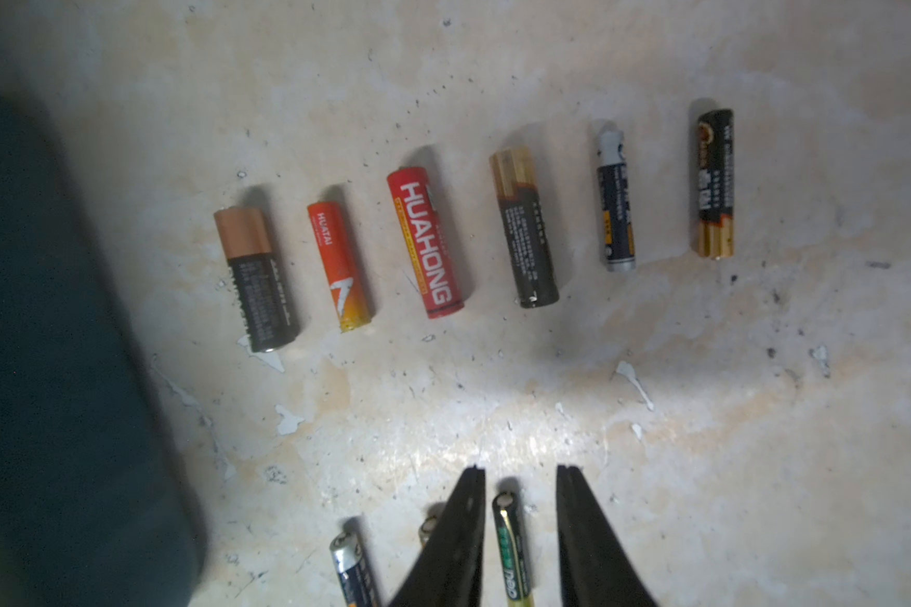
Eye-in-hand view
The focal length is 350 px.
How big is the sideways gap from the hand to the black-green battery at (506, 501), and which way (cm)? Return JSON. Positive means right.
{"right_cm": -0.4}
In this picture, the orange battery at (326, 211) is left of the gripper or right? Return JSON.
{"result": "left"}
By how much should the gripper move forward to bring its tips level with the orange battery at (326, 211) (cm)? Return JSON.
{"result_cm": 5.7}
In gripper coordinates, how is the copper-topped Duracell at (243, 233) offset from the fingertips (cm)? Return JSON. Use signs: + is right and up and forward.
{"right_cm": -9.6, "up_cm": 5.0, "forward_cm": 5.4}
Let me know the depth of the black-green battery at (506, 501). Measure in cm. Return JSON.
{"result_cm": 13.3}
